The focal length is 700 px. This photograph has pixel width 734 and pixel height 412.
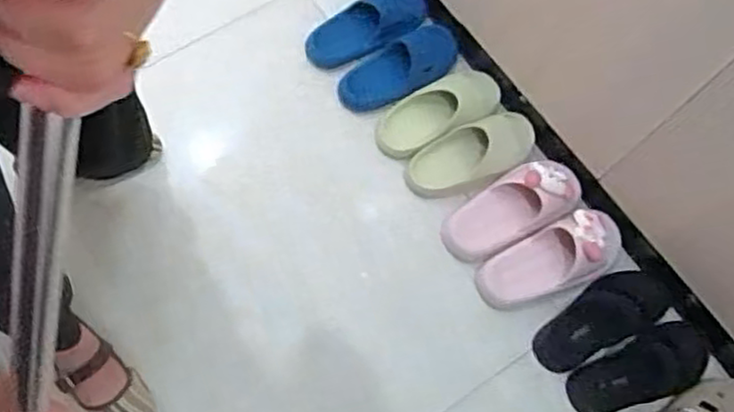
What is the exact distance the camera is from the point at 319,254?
1.216m

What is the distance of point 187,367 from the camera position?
3.519ft

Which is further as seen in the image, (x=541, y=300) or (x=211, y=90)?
(x=211, y=90)

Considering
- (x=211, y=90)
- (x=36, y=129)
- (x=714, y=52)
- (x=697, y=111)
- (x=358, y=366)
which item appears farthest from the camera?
(x=211, y=90)

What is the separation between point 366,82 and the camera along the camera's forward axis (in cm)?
131.0

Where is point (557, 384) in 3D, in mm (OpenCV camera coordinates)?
(303, 290, 1164)

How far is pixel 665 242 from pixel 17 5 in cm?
112.4

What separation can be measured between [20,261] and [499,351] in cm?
97.3

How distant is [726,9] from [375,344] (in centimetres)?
66.8

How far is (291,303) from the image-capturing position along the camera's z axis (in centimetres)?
117.7

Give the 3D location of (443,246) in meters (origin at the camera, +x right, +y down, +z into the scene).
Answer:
(0.126, 0.069, 1.215)

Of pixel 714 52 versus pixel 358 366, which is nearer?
pixel 714 52

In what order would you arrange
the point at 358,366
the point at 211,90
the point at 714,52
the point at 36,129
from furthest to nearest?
the point at 211,90 → the point at 358,366 → the point at 714,52 → the point at 36,129

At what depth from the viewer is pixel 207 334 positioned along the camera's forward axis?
43.90 inches

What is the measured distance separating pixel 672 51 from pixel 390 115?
504 mm

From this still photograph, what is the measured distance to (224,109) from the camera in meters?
1.291

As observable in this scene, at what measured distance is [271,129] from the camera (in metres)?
1.288

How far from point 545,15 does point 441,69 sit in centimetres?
27.3

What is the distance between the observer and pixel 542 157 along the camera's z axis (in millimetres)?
1269

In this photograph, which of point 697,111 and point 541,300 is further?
point 541,300

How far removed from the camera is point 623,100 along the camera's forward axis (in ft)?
3.266

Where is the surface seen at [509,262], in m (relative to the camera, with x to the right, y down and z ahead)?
(0.230, 0.095, 1.187)

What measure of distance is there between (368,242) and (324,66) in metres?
0.351
